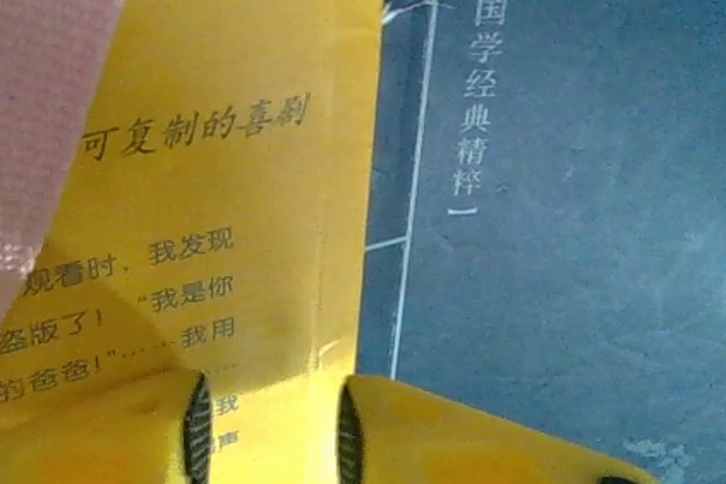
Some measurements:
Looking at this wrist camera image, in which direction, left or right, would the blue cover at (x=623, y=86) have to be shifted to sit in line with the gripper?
left
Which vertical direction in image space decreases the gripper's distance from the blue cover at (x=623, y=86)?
up
